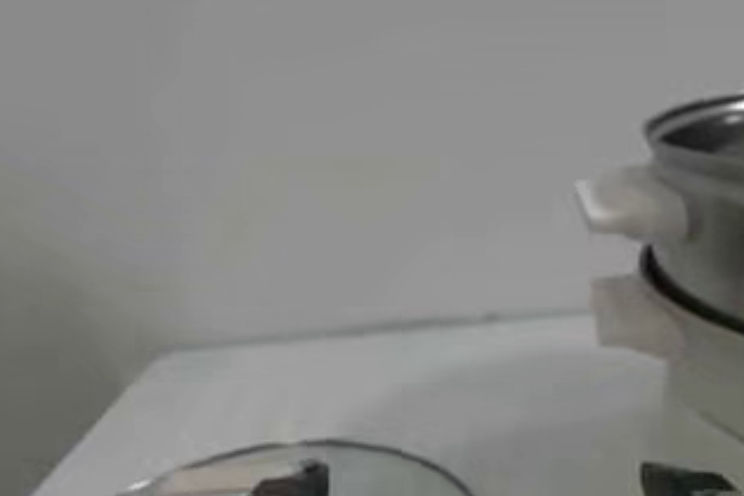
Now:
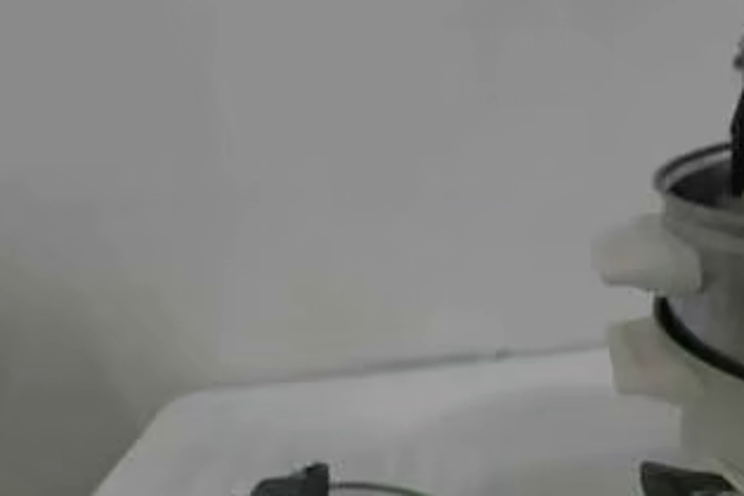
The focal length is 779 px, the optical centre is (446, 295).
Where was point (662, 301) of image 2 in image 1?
[648, 252]
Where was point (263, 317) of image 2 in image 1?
[248, 277]
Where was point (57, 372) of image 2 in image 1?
[39, 329]
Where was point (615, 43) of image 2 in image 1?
[610, 1]
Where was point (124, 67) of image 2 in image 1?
[107, 16]
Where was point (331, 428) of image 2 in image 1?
[316, 388]
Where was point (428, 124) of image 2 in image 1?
[418, 81]
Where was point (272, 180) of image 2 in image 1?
[259, 136]
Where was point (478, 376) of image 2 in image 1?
[465, 339]
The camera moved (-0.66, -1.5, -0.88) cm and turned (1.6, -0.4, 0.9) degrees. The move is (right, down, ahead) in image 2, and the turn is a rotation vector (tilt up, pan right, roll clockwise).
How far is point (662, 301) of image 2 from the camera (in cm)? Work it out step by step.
Same point in image 1: (648, 252)
Lens distortion: small
Without the rotation = (648, 252) rotated by (-1.6, 0.4, -0.9) degrees = (653, 271)
Parallax in y = 271 - 301 = -30 px
Pixels from centre = 271 - 295 = -24 px
Depth = (focal length * move down - pixels from centre * move ahead) / parallax = (779 * (-1.5) - (-24) * (-0.88)) / (-30) = (-1168.5 - 21.12) / (-30) = -1189.62 / (-30) = 39.7 cm
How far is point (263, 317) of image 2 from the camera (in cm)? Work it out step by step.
Same point in image 1: (248, 277)
Lens distortion: small
Without the rotation = (248, 277) rotated by (-1.6, 0.4, -0.9) degrees = (254, 302)
Parallax in y = 302 - 317 = -15 px
Pixels from centre = 302 - 295 = 7 px
Depth = (focal length * move down - pixels from centre * move ahead) / parallax = (779 * (-1.5) - 7 * (-0.88)) / (-15) = (-1168.5 - (-6.16)) / (-15) = -1162.34 / (-15) = 77.5 cm
